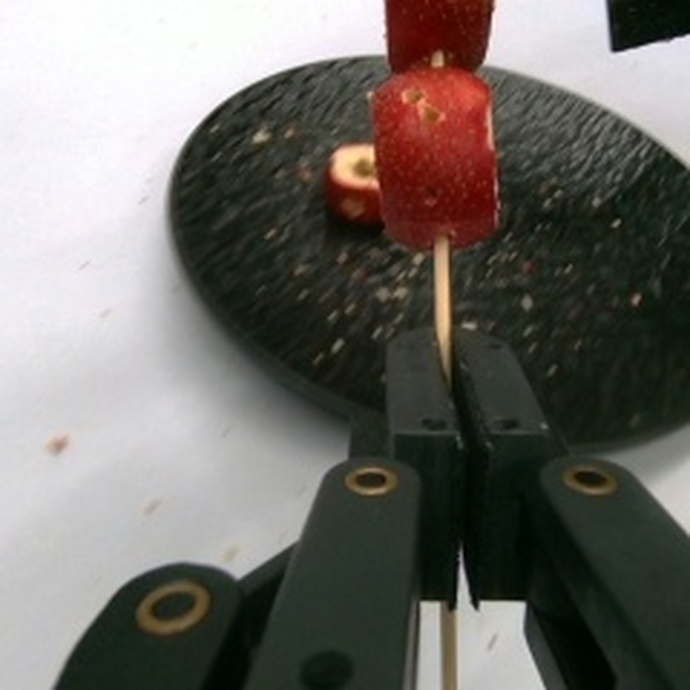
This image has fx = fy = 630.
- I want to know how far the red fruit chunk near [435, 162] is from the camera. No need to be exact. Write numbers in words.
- nine centimetres
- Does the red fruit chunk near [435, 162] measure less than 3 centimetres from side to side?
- yep
